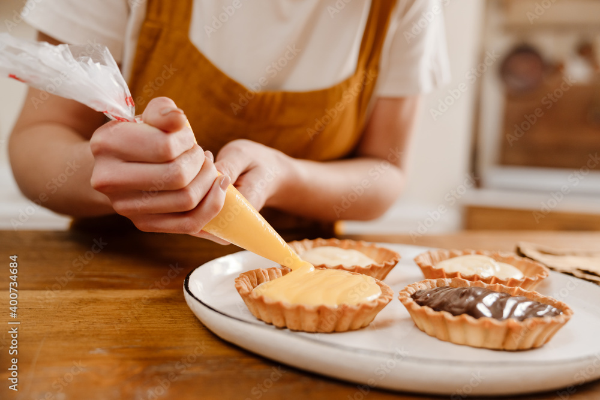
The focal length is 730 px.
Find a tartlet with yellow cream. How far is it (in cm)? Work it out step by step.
Position in the image: (313, 298)
Opposite edges: (237, 291), (389, 301)
Apparent span = sqrt((389 - 237)^2 + (301 - 291)^2) = 152 px
Physical span ≈ 8.9 cm
Distance from the camera = focal length * physical span / apparent span = 730 * 8.9 / 152 = 42.7 cm
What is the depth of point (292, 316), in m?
0.41
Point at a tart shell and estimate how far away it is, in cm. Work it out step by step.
Position in the image: (485, 324)
Opposite edges: (404, 306), (564, 324)
Apparent span = sqrt((564 - 404)^2 + (324 - 306)^2) = 161 px
Physical span ≈ 8.9 cm
Distance from the camera = focal length * physical span / apparent span = 730 * 8.9 / 161 = 40.4 cm
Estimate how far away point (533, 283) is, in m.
0.51
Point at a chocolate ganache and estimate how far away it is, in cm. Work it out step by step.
Position in the image: (482, 303)
Opposite edges: (413, 295), (561, 312)
Apparent span = sqrt((561 - 413)^2 + (312 - 295)^2) = 149 px
Physical span ≈ 8.7 cm
Distance from the camera = focal length * physical span / apparent span = 730 * 8.7 / 149 = 42.6 cm
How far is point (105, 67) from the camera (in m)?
0.43
